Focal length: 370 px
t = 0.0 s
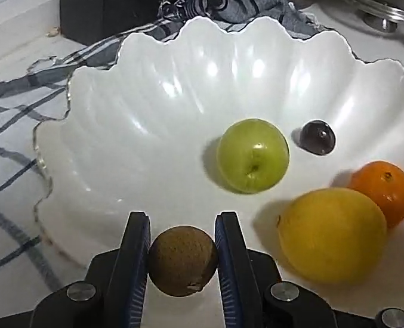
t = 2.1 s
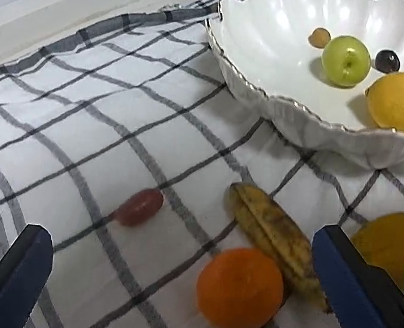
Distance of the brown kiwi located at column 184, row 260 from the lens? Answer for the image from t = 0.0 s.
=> About 106 millimeters
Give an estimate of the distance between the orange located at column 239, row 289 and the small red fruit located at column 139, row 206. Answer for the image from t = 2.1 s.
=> About 90 millimeters
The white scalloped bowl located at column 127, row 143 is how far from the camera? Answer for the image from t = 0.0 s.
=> About 267 millimeters
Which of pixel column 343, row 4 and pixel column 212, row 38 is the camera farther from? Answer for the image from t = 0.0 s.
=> Pixel column 343, row 4
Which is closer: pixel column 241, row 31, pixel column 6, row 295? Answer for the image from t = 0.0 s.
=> Pixel column 6, row 295
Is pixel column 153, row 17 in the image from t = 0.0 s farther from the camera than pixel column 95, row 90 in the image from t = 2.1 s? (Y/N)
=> Y
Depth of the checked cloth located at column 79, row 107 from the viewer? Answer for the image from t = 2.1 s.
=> About 322 millimeters
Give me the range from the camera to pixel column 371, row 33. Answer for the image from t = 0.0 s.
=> About 469 millimeters
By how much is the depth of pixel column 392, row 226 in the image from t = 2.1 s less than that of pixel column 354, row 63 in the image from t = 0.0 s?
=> 92 millimeters
